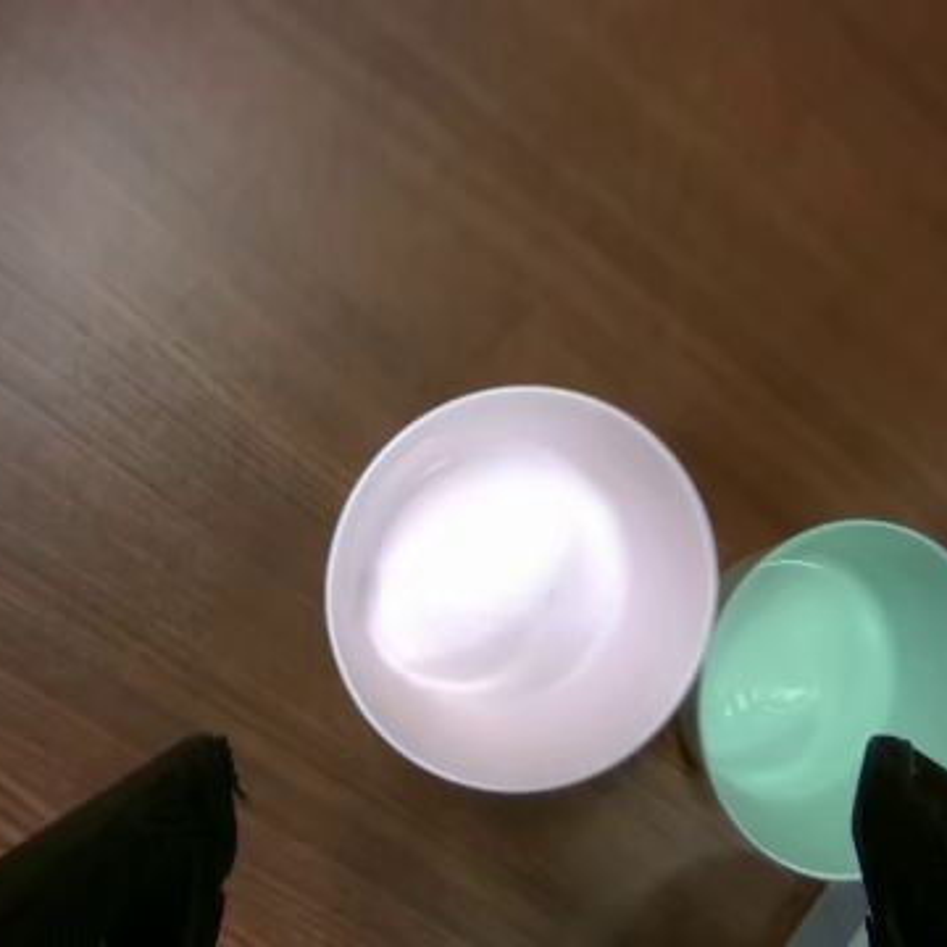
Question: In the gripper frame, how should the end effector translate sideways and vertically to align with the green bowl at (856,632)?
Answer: Right by 4.8 inches; down by 5.2 inches

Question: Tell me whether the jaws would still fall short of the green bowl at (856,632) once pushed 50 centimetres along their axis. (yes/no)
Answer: No

